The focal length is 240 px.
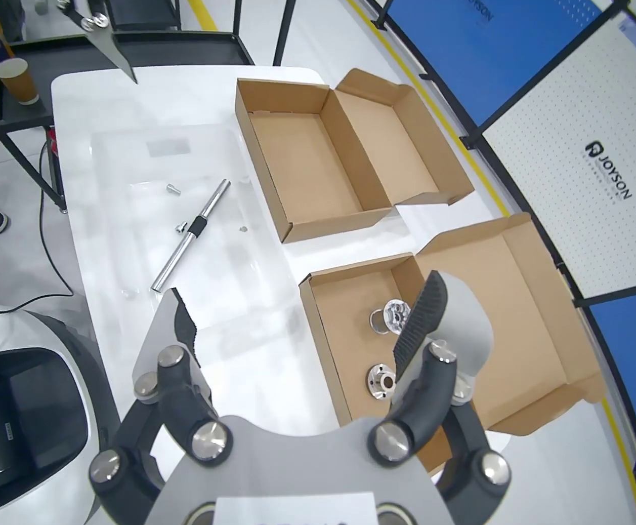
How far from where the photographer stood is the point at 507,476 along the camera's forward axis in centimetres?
5.9

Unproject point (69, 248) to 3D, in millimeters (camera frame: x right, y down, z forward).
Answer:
(-930, -51, 836)

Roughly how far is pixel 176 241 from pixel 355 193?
1.167 feet

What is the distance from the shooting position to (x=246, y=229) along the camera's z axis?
0.409 m

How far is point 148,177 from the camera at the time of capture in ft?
1.221

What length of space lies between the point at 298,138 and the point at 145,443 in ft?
1.790

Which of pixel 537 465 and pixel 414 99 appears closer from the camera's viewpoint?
pixel 414 99

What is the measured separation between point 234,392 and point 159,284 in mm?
179

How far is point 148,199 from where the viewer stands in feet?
1.190

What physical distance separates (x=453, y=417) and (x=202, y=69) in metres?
0.679

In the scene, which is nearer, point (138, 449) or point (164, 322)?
point (138, 449)

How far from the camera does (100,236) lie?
12.43 inches

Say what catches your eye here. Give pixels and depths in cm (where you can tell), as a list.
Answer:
- cable [41, 214]
- black cart [147, 47]: 67.7 cm
- paper cup [17, 80]

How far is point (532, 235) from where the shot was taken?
1.529 ft

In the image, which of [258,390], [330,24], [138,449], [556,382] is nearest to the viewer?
[138,449]

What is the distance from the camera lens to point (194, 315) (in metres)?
0.336

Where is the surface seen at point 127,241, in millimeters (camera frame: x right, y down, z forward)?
(-272, -29, 330)

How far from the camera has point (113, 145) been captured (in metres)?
0.361
